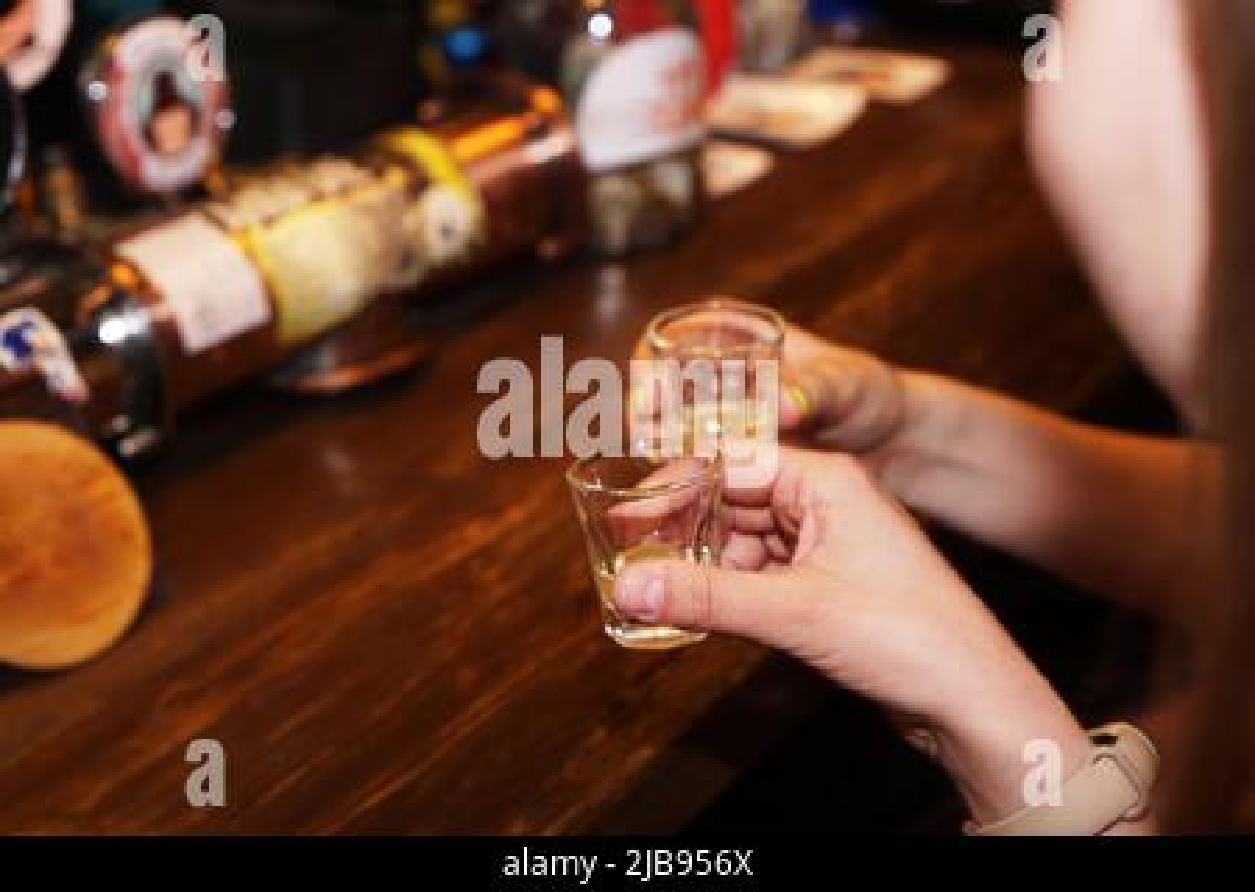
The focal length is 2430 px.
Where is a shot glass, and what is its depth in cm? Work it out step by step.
Position in the image: (645, 528)
Edge pixels: (634, 648), (653, 455)
Apparent span = √((653 - 634)² + (648 - 455)²) = 194 px
Actual span ≈ 5.8 cm
Depth = focal length · actual span / apparent span = 2430 · 5.8 / 194 = 72.6 cm
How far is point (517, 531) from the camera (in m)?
0.84
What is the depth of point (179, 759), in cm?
74.0
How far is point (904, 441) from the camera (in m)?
0.84
